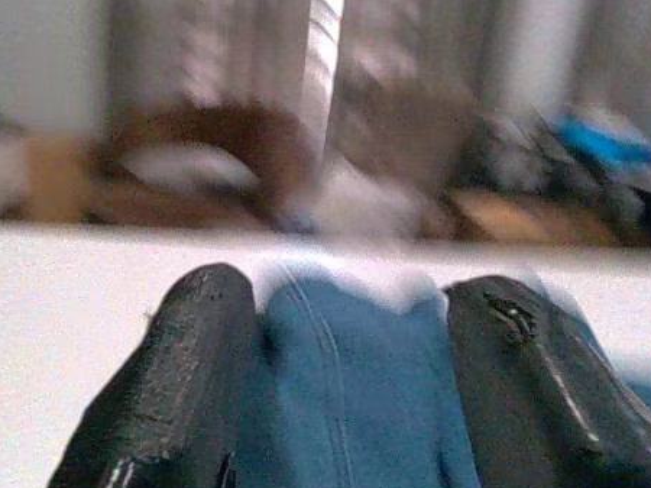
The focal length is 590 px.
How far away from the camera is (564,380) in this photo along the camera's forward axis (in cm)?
6.7

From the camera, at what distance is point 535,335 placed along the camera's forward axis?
0.074 m

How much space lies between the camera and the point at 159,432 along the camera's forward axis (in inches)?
2.30

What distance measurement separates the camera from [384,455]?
19.3 cm

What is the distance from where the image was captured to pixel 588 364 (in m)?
0.070

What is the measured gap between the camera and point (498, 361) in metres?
0.077

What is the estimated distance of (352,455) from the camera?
7.47 inches
